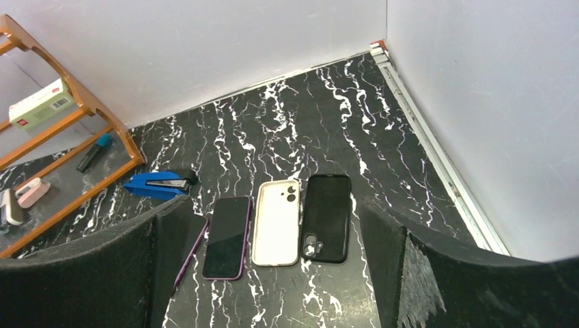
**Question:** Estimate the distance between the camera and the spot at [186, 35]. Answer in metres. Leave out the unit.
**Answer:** 0.621

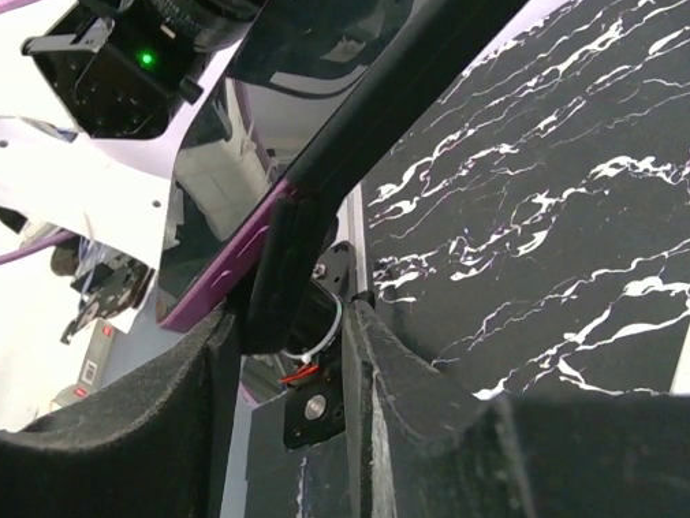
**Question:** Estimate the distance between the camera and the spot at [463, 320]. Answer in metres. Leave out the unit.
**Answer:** 0.419

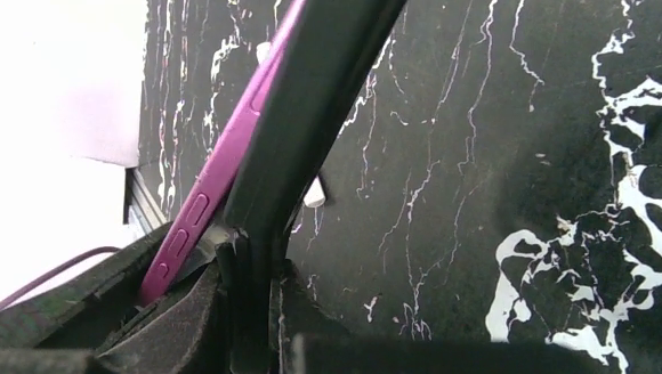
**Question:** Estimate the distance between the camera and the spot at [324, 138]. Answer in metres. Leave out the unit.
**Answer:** 0.094

